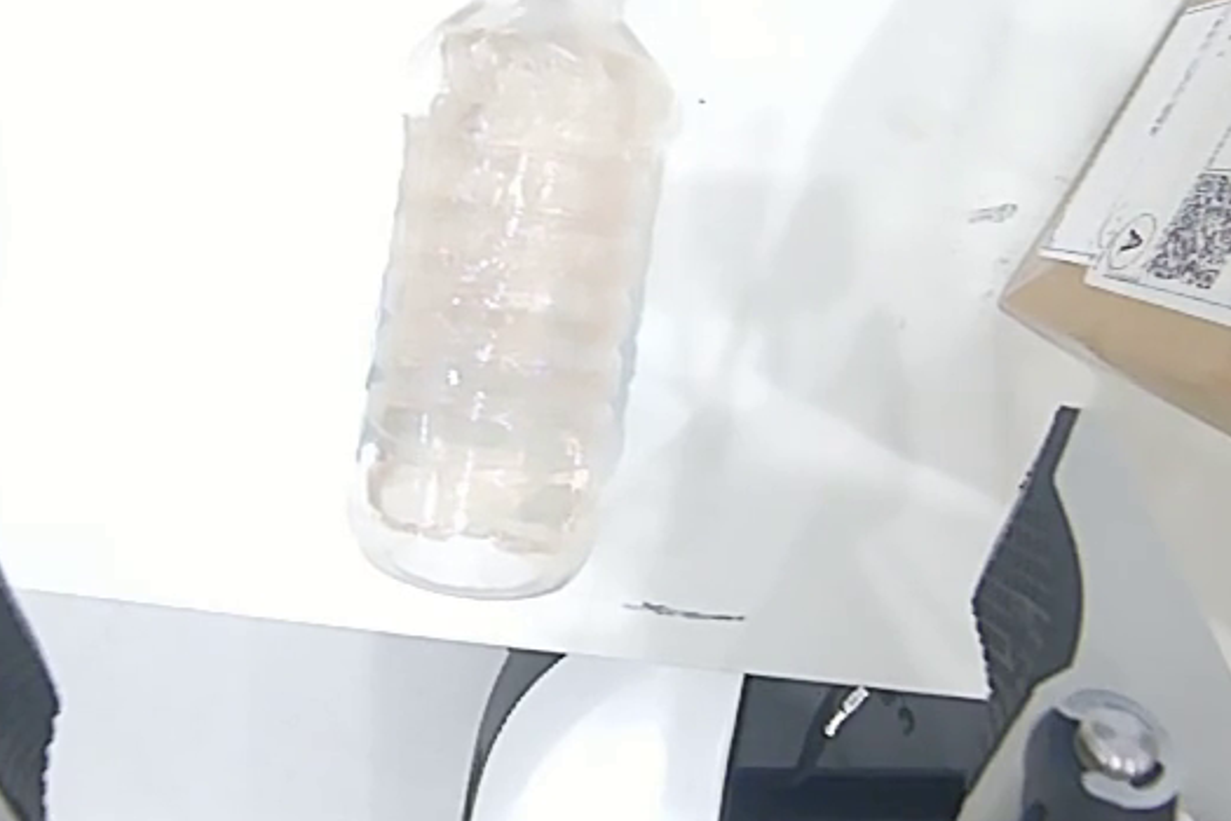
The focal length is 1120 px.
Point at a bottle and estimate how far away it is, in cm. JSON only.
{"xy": [533, 118], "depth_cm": 27.0}
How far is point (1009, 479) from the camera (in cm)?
33.0
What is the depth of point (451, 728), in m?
1.040
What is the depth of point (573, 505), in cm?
30.7
